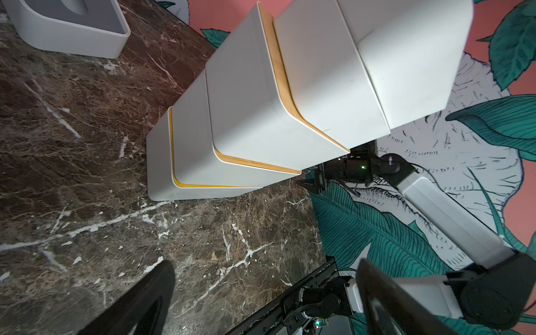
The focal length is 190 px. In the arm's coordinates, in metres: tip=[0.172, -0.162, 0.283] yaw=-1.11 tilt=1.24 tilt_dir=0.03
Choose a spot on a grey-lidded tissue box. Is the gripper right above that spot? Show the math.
Grey-lidded tissue box: pixel (79, 27)
Where the gripper would land: (101, 281)
Offset right in the picture ~ -0.151 m
Offset up in the picture ~ 0.287 m
Picture right, in the arm's axes = (cos(yaw), sin(yaw)) = (cos(-1.11), sin(-1.11)) = (0.445, -0.896)
Picture up, in the arm's axes = (-sin(yaw), cos(yaw)) = (0.896, 0.445)
Move = offset right * picture right + offset up * picture up = -0.151 * (0.445, -0.896) + 0.287 * (0.896, 0.445) = (0.190, 0.263) m
New position = tip + move = (0.172, -0.162) + (0.190, 0.263) = (0.362, 0.101) m
Length of the move = sqrt(0.190**2 + 0.263**2) = 0.324 m
Lined up (within 0.02 m)? 0.324 >= 0.02, so no
